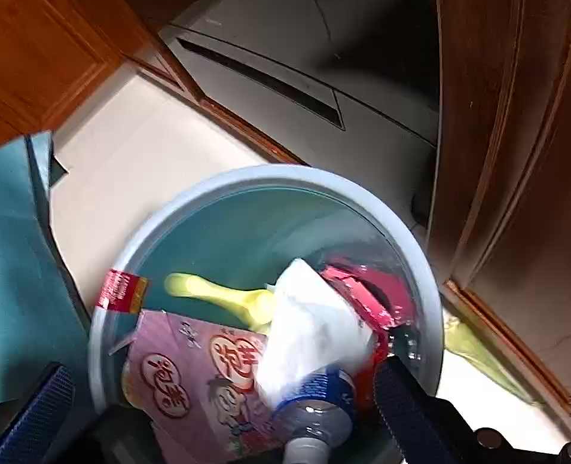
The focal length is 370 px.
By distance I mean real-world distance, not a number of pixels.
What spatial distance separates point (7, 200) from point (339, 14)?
370 millimetres

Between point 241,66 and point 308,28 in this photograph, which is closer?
point 308,28

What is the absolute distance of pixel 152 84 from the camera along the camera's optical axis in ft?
3.577

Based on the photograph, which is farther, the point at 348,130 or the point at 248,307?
the point at 348,130

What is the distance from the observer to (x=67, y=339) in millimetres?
247

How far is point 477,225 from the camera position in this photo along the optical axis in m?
0.303

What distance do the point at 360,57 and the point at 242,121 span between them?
1.649 ft

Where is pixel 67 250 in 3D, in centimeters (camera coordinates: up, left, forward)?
(-4.5, 60.8, 90.4)

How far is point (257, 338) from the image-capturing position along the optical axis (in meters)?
0.300

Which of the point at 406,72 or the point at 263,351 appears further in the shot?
the point at 263,351

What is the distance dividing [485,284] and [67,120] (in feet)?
4.102

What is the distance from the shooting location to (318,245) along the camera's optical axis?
0.328 meters

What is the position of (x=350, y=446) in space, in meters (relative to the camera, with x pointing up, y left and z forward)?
(-0.156, -0.054, 0.237)

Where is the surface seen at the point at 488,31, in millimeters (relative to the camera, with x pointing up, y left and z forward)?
(100, -105, 143)

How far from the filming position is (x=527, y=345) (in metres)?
0.379

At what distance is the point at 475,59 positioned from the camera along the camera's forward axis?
0.166 metres

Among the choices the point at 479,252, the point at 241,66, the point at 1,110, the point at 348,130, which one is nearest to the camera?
the point at 479,252

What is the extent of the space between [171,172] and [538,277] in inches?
32.77

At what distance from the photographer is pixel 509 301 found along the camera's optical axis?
1.149 feet

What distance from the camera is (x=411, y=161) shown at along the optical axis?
33.2 cm

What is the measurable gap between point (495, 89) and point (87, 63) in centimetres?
120.1

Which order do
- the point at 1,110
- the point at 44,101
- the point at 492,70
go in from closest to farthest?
the point at 492,70 → the point at 1,110 → the point at 44,101

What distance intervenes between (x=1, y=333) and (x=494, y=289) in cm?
47.4
